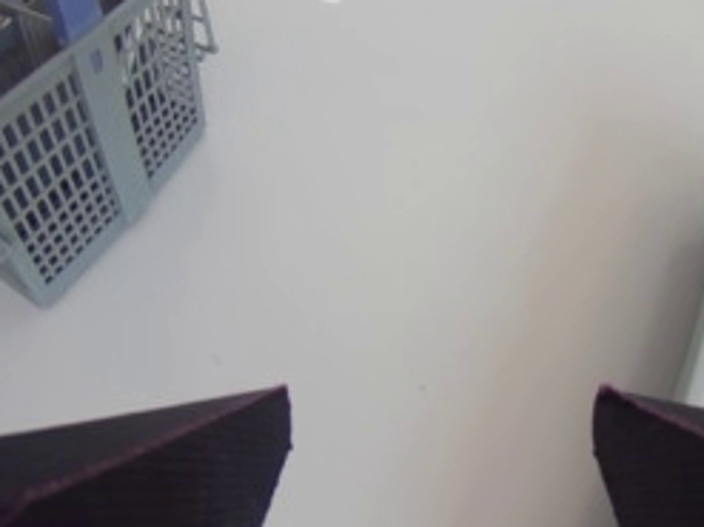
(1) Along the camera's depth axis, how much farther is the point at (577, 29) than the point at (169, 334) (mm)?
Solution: 112 mm.
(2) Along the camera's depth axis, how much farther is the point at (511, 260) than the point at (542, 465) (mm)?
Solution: 57 mm.
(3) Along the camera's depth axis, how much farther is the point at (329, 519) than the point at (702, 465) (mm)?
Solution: 211 mm.
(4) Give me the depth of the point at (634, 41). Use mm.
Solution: 435 mm.
